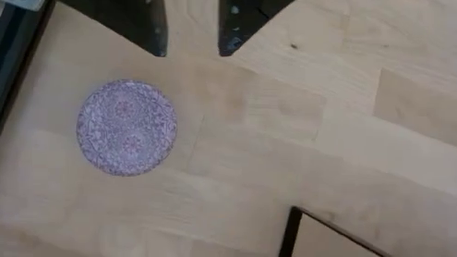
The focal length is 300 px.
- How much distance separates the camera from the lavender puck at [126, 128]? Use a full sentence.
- Relative to the camera, the lavender puck at [126, 128] sits at a depth of 7.3 inches.
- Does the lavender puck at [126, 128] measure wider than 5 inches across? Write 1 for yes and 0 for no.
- 0
